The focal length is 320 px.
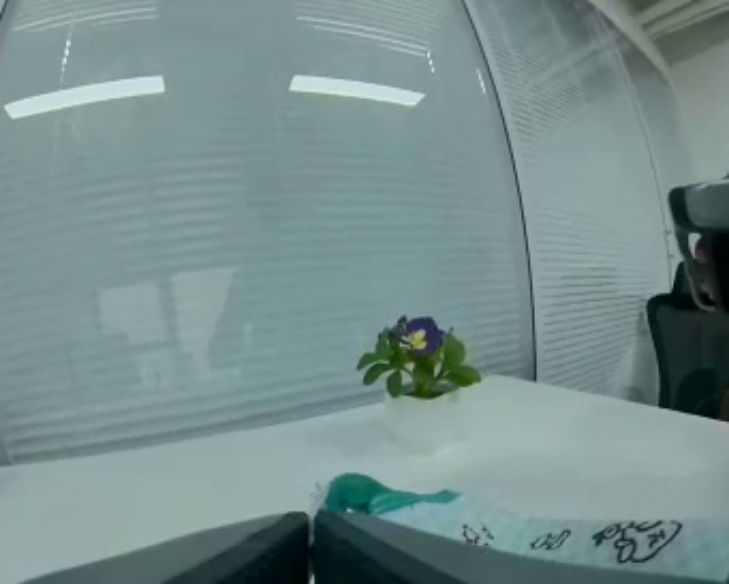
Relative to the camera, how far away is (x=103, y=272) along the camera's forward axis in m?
0.390

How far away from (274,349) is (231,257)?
159mm

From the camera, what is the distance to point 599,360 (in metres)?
0.842

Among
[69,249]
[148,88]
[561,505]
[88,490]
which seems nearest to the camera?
[561,505]

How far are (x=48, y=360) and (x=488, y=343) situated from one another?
2.606ft

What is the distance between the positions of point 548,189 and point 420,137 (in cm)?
39.1

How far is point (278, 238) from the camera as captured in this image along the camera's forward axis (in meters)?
0.505

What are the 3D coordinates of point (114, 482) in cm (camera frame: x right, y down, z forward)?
(-28.5, 21.1, 25.9)

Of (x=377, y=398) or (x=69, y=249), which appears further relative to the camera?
(x=377, y=398)

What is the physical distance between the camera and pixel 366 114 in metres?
0.588

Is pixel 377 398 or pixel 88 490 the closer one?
pixel 88 490

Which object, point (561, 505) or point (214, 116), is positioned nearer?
point (561, 505)

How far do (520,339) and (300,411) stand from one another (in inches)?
20.01

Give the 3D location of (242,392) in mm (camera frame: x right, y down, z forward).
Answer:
(-189, 154, 460)

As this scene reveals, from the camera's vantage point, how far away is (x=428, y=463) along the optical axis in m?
0.309

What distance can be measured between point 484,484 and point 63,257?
0.614m

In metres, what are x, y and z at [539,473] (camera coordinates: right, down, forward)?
(0.173, 0.164, 0.262)

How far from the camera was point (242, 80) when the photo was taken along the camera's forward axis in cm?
50.1

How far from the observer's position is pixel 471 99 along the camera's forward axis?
0.703 metres

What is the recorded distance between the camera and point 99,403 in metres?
0.363

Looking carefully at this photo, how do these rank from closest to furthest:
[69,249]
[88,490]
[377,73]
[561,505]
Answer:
[561,505] < [88,490] < [69,249] < [377,73]

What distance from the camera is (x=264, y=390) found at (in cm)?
47.4

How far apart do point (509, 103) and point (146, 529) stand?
1.047 meters
